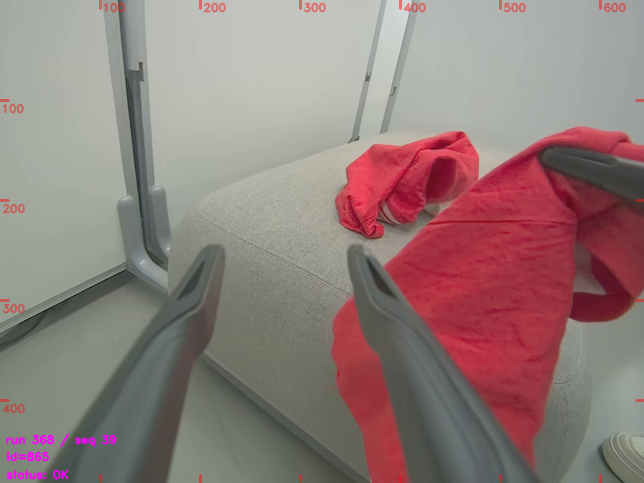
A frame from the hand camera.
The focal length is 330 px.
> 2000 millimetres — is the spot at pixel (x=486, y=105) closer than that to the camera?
yes
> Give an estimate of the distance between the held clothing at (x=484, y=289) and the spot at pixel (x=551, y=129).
roughly 1240 millimetres
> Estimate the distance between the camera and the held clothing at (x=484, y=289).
roughly 172 millimetres
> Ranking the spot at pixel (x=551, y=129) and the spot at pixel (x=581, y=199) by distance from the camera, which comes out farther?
the spot at pixel (x=551, y=129)
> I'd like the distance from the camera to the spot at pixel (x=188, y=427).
roughly 524 millimetres
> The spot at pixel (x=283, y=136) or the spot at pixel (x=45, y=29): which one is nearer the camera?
the spot at pixel (x=45, y=29)
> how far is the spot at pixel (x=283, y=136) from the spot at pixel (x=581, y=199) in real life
roughly 991 millimetres
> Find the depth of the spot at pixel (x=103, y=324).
roughly 661 millimetres
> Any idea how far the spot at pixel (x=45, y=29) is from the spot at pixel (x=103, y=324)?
roughly 551 millimetres
